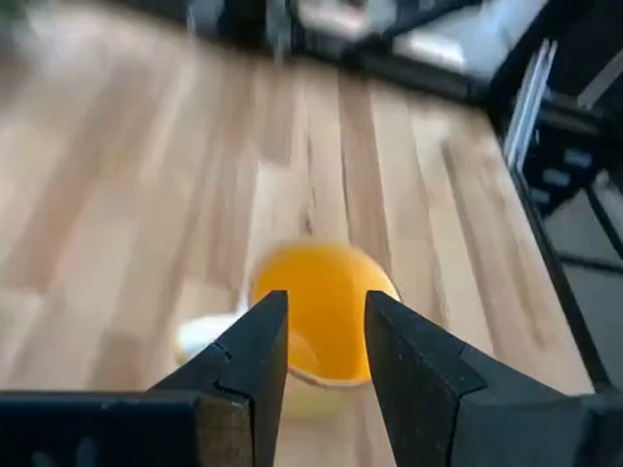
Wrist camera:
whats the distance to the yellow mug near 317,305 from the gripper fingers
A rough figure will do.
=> Something like 0.15m.
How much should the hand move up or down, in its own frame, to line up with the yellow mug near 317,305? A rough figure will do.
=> You'd move 0.07m down.
